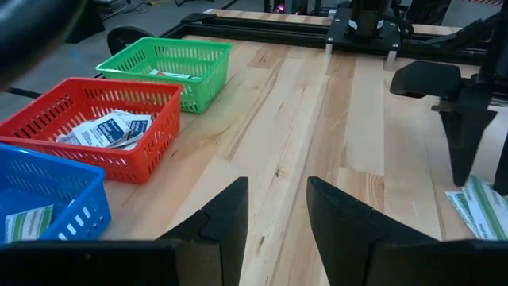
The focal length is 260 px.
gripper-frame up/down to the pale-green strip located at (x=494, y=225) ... down 8cm
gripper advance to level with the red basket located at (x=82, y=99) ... 22cm
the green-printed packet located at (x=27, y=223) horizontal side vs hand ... left
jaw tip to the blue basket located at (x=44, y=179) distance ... 23cm
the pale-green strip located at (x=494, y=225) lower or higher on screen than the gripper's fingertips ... lower
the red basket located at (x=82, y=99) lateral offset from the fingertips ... left 23cm
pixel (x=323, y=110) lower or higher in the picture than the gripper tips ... higher
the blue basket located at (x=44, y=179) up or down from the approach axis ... down
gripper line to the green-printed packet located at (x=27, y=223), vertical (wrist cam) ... down 8cm
